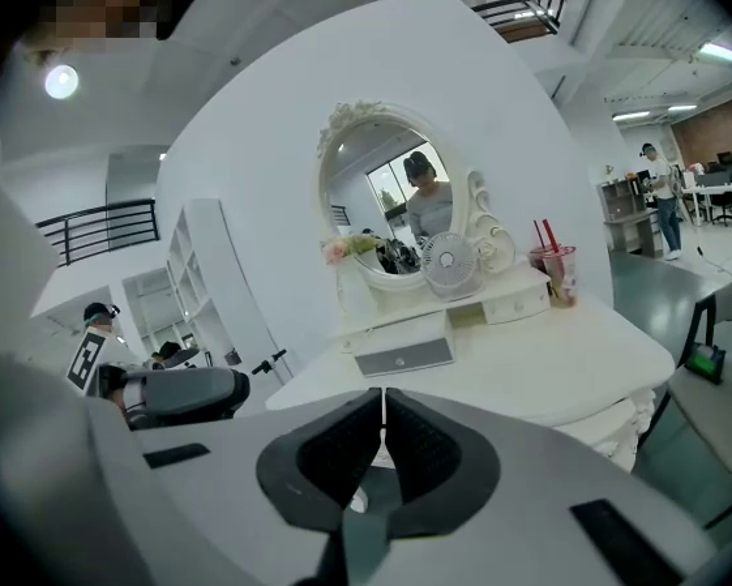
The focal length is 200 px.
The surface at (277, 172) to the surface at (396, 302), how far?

82.3 centimetres

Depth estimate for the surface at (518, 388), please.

25.1 centimetres

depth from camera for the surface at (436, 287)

52.5 centimetres

